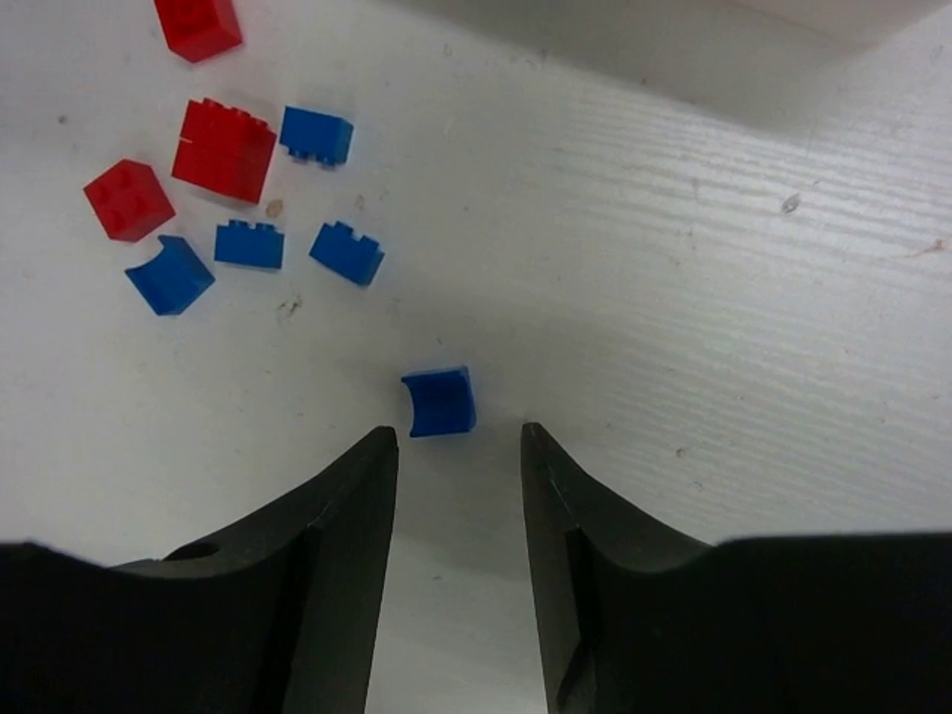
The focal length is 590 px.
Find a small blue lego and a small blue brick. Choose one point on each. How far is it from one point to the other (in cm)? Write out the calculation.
Small blue lego: at (173, 278), depth ~ 16.0 cm
Small blue brick: at (256, 246), depth ~ 15.4 cm
Gap across the image ~ 2.7 cm
Depth gap = 16.0 - 15.4 = 0.6 cm
Total distance = sqrt(gap across the image**2 + depth gap**2) = sqrt(2.7**2 + 0.6**2) = 2.8 cm
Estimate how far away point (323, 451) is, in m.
0.164
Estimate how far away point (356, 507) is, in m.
0.098
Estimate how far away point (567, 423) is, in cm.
15.1
